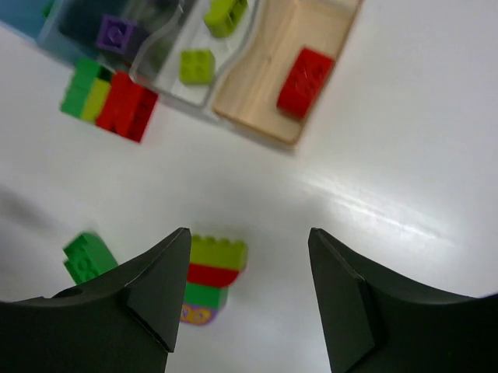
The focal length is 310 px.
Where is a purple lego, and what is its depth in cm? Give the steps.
Position in the image: (121, 36)
Endpoints: (113, 52), (128, 20)
Size in the image = √((128 - 113)² + (52 - 20)²) = 35 px
Physical size ≈ 3.6 cm
Depth = focal length · physical size / size in the image = 310 · 3.6 / 35 = 31.9 cm
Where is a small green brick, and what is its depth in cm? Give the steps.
Position in the image: (201, 295)
Endpoints: (204, 306), (207, 286)
Size in the image = √((207 - 204)² + (306 - 286)²) = 20 px
Physical size ≈ 1.9 cm
Depth = focal length · physical size / size in the image = 310 · 1.9 / 20 = 29.4 cm
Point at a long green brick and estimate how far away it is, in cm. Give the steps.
Position in the image: (226, 254)
Endpoints: (217, 266), (220, 240)
Size in the image = √((220 - 217)² + (266 - 240)²) = 26 px
Physical size ≈ 2.6 cm
Depth = focal length · physical size / size in the image = 310 · 2.6 / 26 = 31.0 cm
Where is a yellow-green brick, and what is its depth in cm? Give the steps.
Position in the image: (99, 92)
Endpoints: (87, 120), (103, 81)
Size in the image = √((103 - 87)² + (120 - 81)²) = 42 px
Physical size ≈ 4.5 cm
Depth = focal length · physical size / size in the image = 310 · 4.5 / 42 = 33.2 cm
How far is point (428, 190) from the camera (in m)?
0.285
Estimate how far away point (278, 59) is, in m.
0.316
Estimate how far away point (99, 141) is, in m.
0.350
